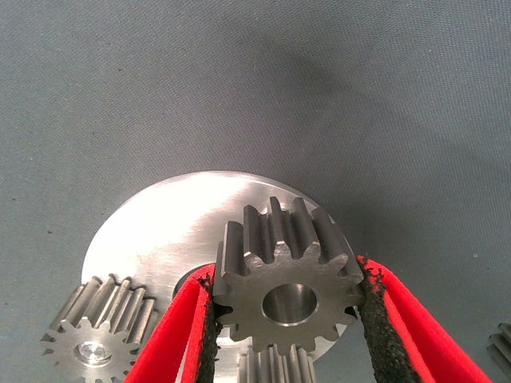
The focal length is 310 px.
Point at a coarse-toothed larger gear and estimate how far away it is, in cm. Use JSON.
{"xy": [288, 278], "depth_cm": 7.8}
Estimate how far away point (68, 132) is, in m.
0.124
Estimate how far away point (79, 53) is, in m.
0.113
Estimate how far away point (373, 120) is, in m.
0.128
